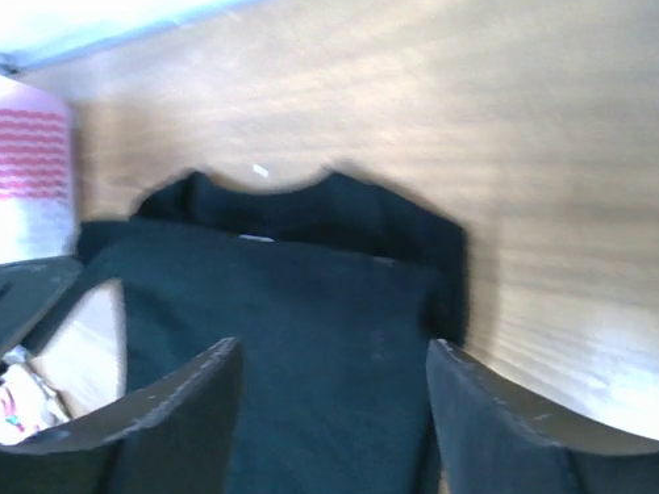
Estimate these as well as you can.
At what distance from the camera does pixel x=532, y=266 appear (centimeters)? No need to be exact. 20
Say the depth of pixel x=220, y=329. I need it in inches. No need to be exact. 13
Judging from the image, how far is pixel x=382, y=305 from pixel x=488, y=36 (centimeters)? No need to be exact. 13
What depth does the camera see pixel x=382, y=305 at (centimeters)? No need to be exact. 24
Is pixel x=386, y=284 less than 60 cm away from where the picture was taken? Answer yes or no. yes
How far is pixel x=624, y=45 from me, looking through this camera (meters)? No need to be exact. 0.17
